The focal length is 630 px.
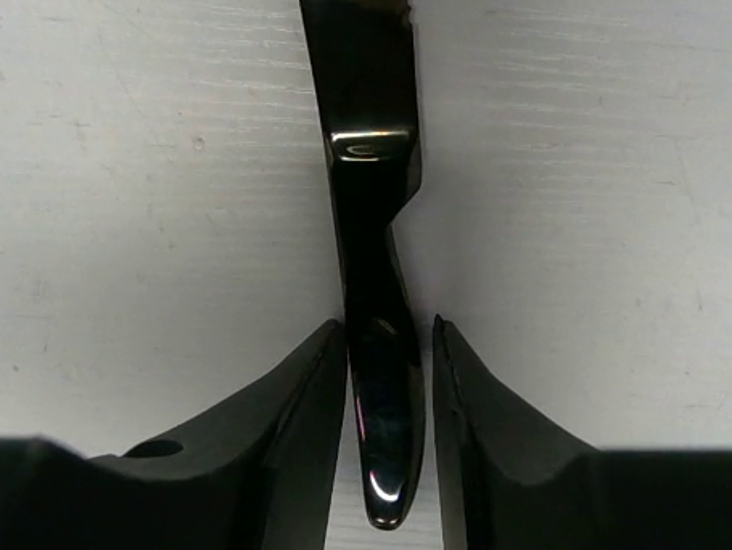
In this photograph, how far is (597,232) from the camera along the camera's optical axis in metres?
0.129

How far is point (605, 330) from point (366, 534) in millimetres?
93

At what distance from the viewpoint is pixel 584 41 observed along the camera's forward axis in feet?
0.362

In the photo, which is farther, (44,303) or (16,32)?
(44,303)

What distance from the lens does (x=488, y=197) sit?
0.127m

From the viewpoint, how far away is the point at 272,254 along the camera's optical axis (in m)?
0.139

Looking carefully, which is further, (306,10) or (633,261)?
(633,261)

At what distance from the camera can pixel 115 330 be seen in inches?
6.05

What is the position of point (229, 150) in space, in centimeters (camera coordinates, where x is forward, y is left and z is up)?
(12.8, 2.7, 2.5)

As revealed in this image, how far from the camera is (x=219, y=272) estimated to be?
0.143 metres

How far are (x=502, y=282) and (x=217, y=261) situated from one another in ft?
0.206

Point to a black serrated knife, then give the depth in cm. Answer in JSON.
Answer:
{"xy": [359, 65], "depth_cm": 11.3}

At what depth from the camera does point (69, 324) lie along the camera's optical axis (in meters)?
0.154

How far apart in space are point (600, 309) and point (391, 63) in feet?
0.233

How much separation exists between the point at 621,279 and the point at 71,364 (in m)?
0.132

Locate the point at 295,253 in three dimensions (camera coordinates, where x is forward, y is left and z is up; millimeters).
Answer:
(139, 15, 5)

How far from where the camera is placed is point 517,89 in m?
0.116
